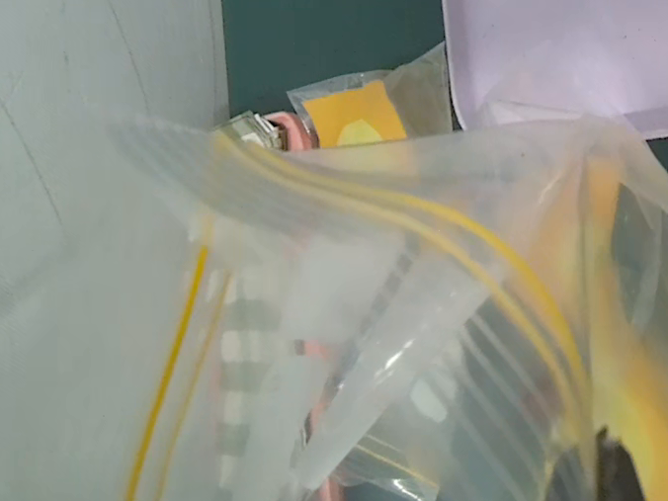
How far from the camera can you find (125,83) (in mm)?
661

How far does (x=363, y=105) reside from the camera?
419 mm

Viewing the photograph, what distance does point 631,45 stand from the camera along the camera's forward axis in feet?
0.788

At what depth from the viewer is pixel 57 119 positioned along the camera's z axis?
64.6cm

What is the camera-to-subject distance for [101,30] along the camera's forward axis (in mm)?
649

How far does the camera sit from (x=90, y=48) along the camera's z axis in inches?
25.56

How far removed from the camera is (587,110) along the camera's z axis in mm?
267

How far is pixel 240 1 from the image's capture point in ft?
2.009

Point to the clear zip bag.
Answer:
(436, 272)
